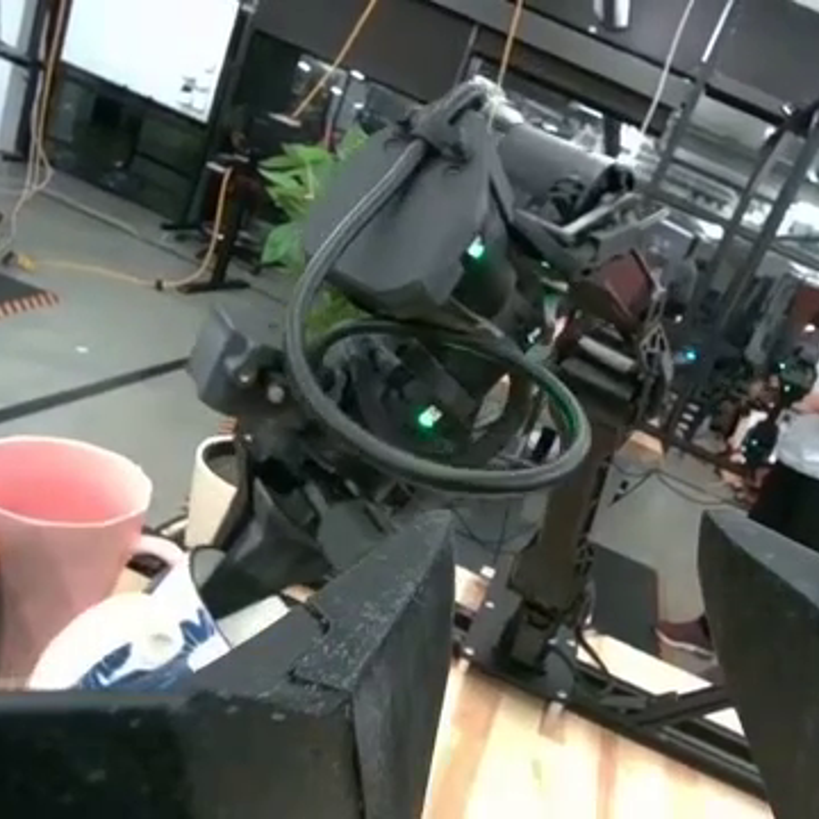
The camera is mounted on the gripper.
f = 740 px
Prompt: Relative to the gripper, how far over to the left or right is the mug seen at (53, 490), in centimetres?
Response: 26.4 to the left

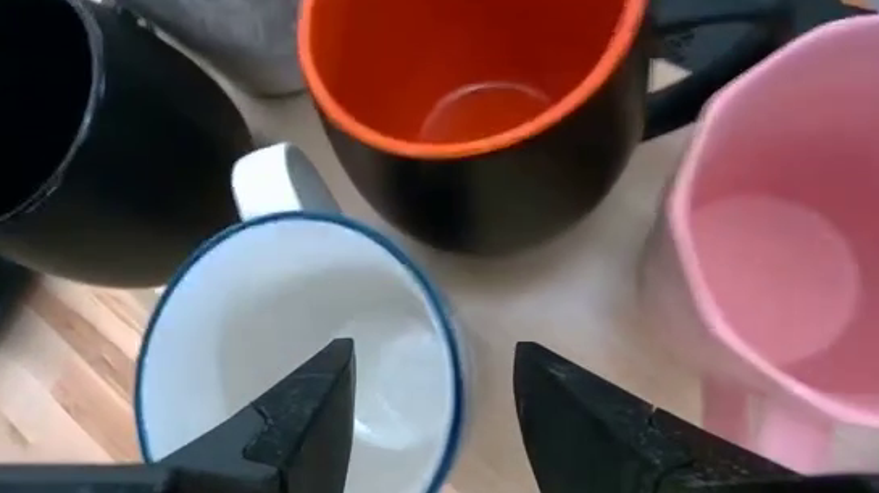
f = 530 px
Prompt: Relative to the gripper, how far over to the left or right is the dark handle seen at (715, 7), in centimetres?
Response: 7.2 to the right

